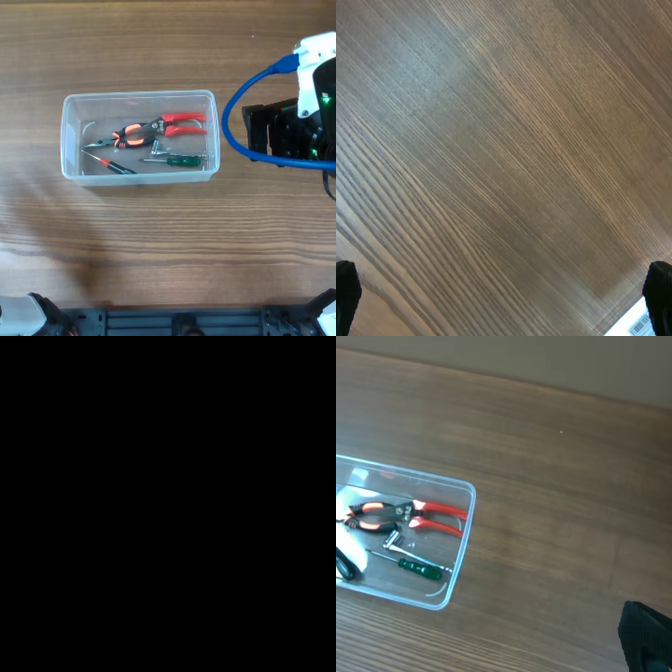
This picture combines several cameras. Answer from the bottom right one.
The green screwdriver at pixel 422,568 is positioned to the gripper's left.
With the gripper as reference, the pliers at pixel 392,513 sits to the left.
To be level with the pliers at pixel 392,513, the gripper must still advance 15.3 in.
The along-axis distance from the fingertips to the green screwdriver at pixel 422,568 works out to 12.7 in.
